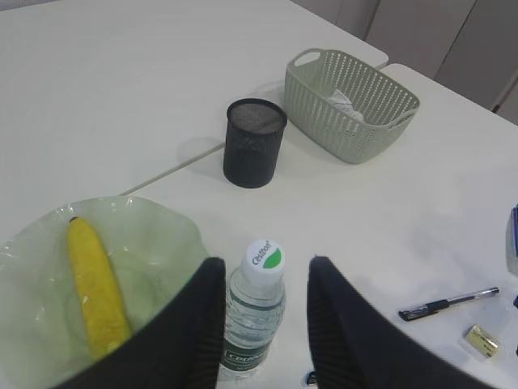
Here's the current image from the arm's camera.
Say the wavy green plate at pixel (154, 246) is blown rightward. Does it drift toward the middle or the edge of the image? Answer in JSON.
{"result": "the middle"}
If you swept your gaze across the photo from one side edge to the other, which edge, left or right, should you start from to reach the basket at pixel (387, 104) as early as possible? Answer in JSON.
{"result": "right"}
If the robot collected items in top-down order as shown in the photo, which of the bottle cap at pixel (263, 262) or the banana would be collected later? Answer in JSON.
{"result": "the banana"}
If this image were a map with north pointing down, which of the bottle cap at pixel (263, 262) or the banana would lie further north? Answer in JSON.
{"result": "the banana"}
